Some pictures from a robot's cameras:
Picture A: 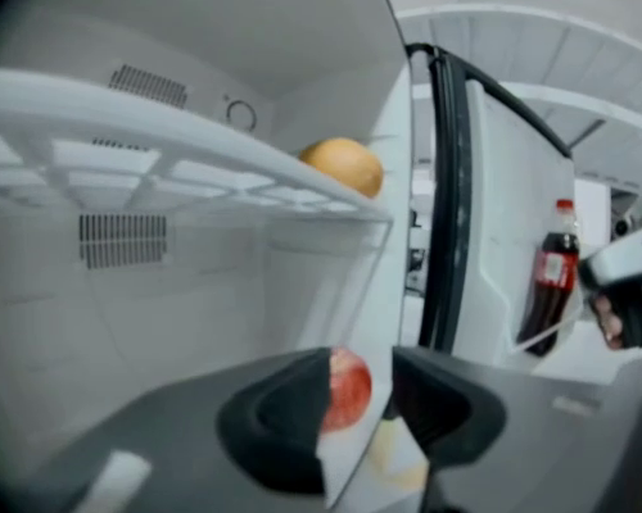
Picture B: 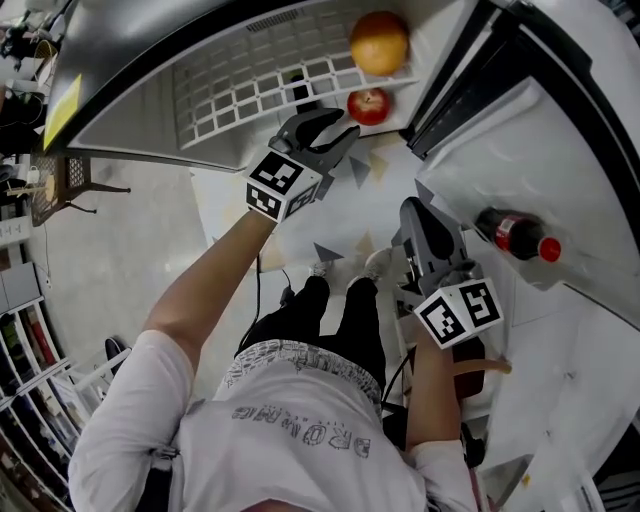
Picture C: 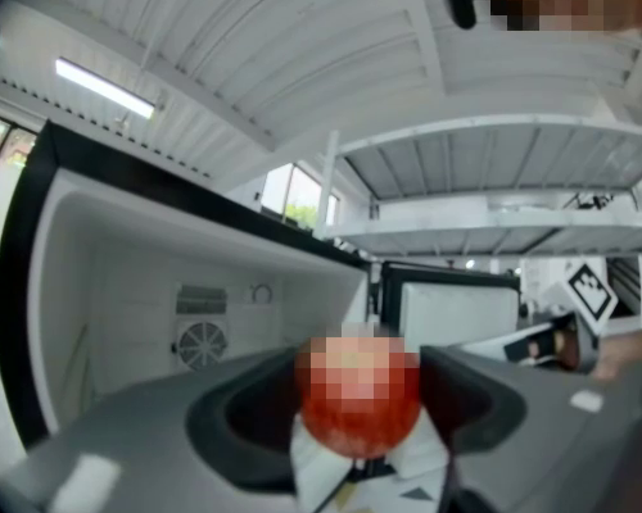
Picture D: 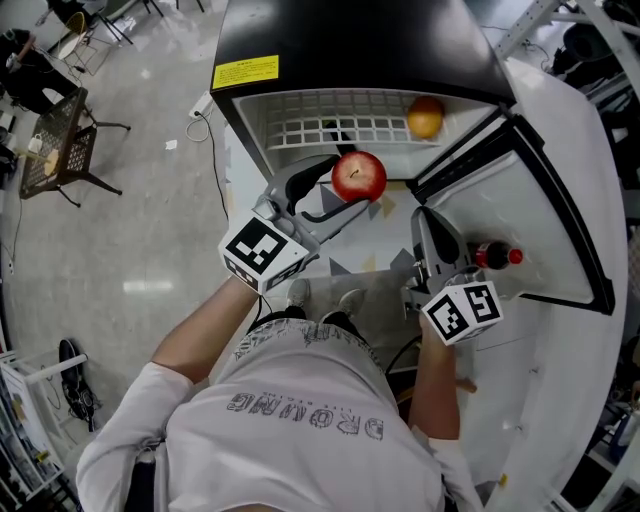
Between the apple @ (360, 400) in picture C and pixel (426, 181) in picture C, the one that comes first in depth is the apple @ (360, 400) in picture C.
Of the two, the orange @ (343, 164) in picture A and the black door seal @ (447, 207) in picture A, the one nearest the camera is the orange.
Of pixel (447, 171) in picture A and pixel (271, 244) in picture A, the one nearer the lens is pixel (447, 171) in picture A.
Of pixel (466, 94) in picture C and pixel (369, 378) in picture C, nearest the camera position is pixel (369, 378) in picture C.
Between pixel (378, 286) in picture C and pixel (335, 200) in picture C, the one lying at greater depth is pixel (335, 200) in picture C.
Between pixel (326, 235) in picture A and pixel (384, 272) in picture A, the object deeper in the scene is pixel (326, 235) in picture A.
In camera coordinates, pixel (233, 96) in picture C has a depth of 156 cm.
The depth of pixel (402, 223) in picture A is 18 cm.
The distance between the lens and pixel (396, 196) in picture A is 18 cm.
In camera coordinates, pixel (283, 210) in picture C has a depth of 477 cm.
